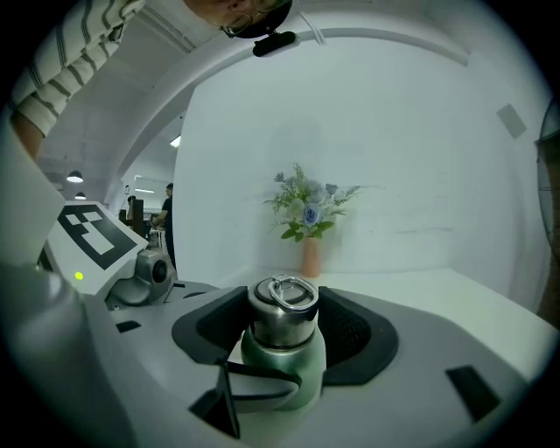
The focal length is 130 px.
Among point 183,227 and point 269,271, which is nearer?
point 269,271

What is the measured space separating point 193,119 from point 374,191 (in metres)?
1.107

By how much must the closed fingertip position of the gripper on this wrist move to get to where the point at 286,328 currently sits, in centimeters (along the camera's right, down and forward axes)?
(1.1, 2.2, -2.6)

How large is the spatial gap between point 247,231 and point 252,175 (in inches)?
8.95

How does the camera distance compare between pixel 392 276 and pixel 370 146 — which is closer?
pixel 392 276

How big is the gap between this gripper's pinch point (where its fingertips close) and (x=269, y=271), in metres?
0.374

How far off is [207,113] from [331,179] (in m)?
0.835

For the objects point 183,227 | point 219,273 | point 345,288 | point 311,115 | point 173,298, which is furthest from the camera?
point 183,227

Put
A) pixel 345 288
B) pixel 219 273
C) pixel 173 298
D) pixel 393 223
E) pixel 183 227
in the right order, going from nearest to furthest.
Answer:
pixel 173 298
pixel 345 288
pixel 393 223
pixel 219 273
pixel 183 227

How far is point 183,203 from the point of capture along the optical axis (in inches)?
26.18

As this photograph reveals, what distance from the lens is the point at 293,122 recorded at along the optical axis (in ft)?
1.470

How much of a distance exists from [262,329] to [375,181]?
19.03 inches

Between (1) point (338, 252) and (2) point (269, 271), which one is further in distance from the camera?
(2) point (269, 271)

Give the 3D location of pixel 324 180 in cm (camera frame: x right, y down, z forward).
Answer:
(14.8, -14.6, 42.2)

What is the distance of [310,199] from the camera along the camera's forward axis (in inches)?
13.04

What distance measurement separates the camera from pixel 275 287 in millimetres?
98

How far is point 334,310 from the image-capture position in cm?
7.7

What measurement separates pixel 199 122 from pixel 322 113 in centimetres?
73.8

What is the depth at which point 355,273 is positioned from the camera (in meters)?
0.389

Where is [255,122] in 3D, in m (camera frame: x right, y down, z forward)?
(-0.109, -0.452, 0.502)

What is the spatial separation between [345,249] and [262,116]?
0.637m

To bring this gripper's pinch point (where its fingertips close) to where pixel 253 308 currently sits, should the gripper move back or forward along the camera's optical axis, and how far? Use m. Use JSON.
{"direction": "back", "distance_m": 0.018}

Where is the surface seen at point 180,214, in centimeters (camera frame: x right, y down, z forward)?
(-59.1, -5.5, 67.6)

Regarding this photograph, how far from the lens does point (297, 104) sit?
0.438 meters

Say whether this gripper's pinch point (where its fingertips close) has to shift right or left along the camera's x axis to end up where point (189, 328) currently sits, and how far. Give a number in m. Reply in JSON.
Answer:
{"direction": "left", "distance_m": 0.038}

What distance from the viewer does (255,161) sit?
1.655ft

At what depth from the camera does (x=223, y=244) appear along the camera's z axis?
1.856 feet
